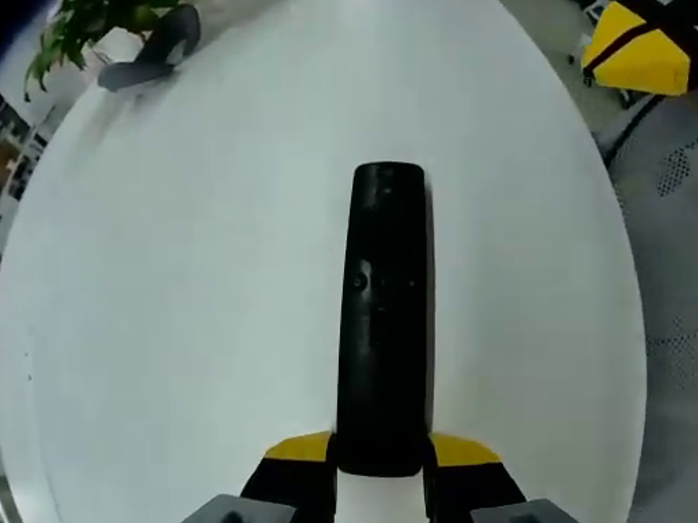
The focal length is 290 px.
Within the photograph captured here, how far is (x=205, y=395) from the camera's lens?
0.14 metres

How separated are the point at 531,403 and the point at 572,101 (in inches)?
9.73

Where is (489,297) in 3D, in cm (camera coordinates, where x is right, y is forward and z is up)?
(7.1, 13.4, -1.7)

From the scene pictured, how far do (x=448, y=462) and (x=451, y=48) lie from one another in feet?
1.01

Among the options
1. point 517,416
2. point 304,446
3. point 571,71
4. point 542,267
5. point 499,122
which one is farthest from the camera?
point 571,71

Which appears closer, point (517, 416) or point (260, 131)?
point (517, 416)

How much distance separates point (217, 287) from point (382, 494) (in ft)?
0.48

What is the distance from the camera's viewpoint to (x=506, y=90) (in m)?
0.18

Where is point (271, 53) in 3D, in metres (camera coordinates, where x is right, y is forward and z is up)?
(-0.090, 0.248, 0.225)

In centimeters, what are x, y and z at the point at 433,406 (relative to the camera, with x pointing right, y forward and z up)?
(3.9, 12.2, -6.9)

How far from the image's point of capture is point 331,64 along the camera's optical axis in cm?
22.0

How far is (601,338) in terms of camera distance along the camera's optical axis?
113 mm

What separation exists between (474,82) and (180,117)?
0.27m

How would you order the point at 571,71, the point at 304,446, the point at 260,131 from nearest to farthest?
the point at 304,446 → the point at 260,131 → the point at 571,71

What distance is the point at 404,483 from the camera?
110 mm

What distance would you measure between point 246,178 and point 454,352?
0.546 ft

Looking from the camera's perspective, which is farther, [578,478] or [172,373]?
[172,373]

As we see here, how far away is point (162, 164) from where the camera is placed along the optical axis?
21.3 cm

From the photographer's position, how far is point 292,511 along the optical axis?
0.05m

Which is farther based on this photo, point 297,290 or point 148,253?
point 148,253

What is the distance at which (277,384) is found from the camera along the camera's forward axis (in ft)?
0.45

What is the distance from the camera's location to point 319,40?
0.795 ft

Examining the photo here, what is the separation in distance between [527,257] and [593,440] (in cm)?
11.6
